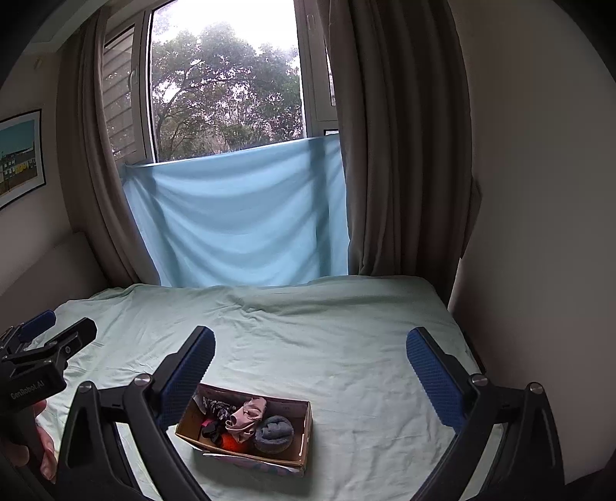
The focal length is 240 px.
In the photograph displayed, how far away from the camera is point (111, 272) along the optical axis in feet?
3.340

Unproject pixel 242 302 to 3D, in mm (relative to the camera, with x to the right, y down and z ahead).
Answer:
(-262, 161, 920)

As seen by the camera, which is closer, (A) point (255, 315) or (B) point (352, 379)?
(B) point (352, 379)

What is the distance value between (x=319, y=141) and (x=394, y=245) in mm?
554

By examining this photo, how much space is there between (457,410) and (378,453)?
1.714 ft

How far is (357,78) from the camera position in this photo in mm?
640

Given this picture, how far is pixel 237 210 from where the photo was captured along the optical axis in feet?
3.597

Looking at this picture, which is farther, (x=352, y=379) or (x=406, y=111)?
(x=406, y=111)

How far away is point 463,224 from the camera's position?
2.737ft

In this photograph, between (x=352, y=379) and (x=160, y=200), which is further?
(x=160, y=200)

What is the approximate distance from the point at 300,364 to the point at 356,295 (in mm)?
341

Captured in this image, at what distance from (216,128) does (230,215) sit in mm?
444

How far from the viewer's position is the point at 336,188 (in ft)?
3.413

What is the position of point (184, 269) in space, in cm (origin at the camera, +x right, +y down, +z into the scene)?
(-72.0, 4.5, 125.1)

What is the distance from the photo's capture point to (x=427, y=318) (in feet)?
2.449

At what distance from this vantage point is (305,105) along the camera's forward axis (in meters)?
0.876

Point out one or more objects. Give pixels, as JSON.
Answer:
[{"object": "wall", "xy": [539, 231]}]

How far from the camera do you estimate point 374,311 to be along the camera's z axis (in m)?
0.818
